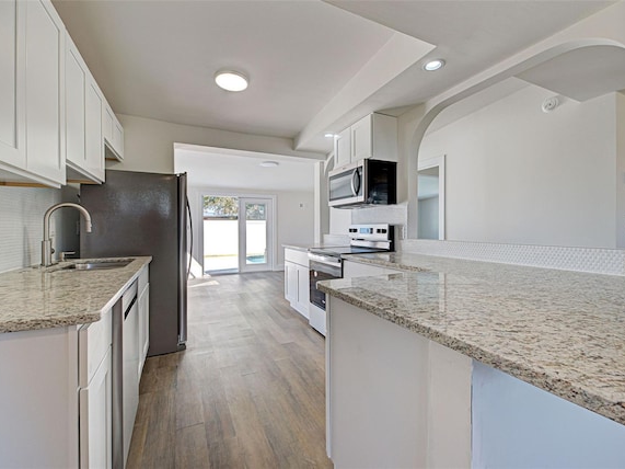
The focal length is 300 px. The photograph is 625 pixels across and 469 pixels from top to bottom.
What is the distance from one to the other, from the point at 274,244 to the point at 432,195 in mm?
4113

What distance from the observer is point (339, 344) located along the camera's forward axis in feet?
3.99

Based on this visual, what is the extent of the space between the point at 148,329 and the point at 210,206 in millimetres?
5130

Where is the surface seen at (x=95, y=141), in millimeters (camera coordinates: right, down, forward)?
(-1504, -644, 2129)

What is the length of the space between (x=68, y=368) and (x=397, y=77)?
228cm

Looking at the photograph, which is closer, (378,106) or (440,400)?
(440,400)

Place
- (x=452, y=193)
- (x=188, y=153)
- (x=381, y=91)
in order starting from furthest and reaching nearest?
(x=188, y=153)
(x=452, y=193)
(x=381, y=91)

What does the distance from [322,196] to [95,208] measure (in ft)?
8.75

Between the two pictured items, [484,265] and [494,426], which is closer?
[494,426]

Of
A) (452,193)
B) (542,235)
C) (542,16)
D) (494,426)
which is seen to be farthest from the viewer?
(452,193)

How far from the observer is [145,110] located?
3068 mm

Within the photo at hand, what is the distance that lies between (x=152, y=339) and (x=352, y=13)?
2.87 meters

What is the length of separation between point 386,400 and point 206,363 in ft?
6.61

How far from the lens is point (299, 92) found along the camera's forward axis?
2.72m

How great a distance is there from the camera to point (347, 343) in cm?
116

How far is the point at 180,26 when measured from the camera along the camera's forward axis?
1.85 m

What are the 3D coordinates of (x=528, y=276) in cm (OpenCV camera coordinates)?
(107, 21, 142)

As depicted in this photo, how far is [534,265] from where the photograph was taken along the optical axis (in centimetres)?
175

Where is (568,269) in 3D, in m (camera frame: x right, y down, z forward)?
(1.43, 0.19, 1.59)

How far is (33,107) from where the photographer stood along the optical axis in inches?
48.4

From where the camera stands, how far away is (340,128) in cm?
315

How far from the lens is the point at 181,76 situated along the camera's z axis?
242cm

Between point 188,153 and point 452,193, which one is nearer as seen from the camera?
point 452,193
